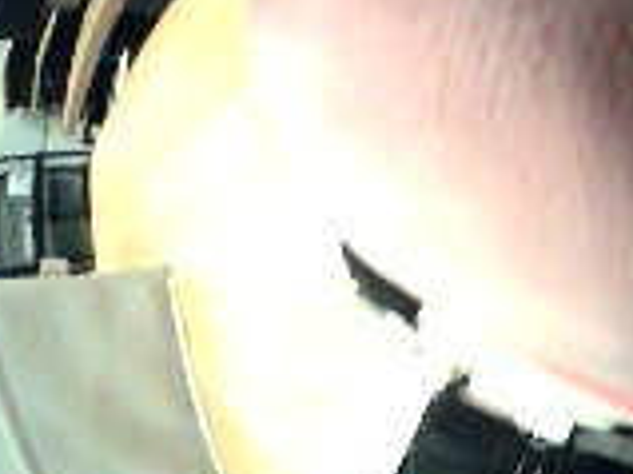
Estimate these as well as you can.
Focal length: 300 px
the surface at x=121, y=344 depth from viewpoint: 198 millimeters.
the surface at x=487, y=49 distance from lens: 81 millimeters.
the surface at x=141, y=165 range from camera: 298 millimeters.
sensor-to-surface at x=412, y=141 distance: 100 millimeters.
